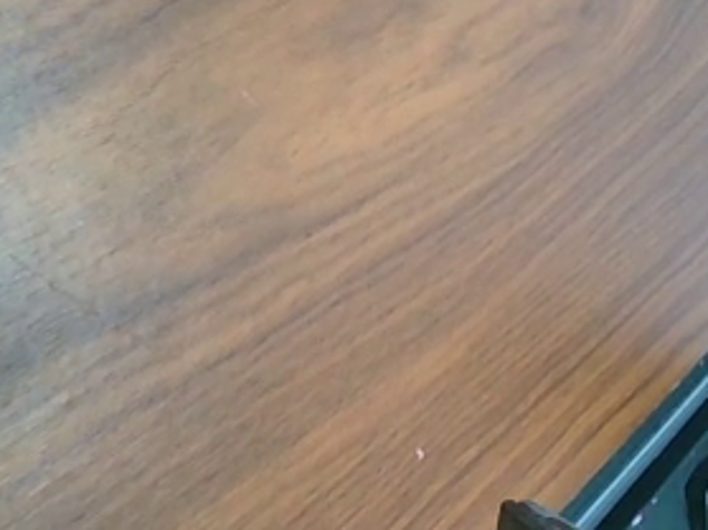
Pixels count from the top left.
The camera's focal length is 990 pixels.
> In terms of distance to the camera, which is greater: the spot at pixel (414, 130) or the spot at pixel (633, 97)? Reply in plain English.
The spot at pixel (633, 97) is deeper.
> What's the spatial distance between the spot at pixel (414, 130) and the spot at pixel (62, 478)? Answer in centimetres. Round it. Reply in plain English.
Estimated: 13 centimetres.
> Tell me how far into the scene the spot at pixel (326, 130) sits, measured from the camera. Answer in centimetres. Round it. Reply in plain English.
It's roughly 24 centimetres from the lens.
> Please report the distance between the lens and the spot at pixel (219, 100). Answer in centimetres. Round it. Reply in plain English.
Approximately 22 centimetres.
